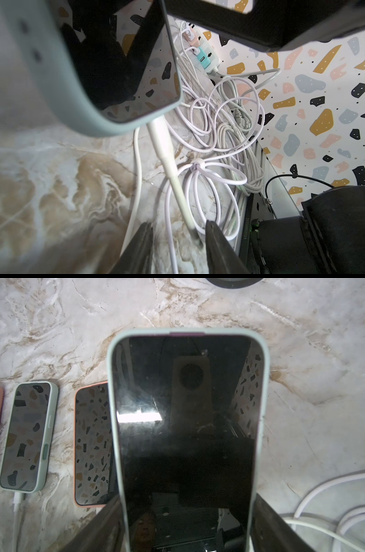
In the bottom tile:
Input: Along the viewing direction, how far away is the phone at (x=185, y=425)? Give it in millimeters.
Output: 80 mm
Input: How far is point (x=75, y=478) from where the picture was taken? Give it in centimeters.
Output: 20.5 cm
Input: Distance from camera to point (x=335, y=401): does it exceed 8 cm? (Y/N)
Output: Y
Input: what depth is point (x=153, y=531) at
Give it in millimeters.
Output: 89 mm
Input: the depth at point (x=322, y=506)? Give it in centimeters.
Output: 14.9 cm
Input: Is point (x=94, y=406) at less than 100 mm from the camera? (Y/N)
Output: N
